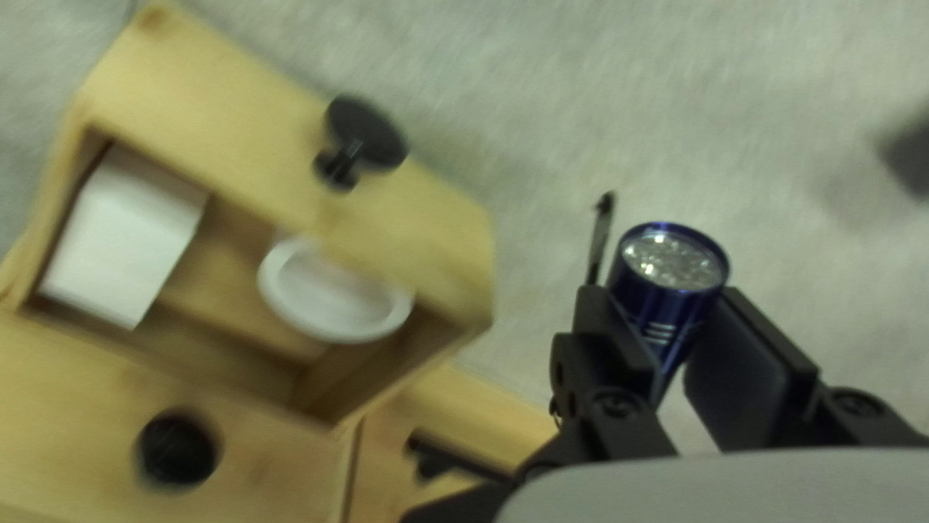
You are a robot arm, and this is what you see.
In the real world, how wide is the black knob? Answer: I'd say 0.03 meters.
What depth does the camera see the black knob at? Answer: Looks like 0.23 meters.
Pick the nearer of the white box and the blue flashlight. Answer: The blue flashlight is closest.
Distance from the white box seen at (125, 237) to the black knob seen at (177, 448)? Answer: Just about 0.08 meters.
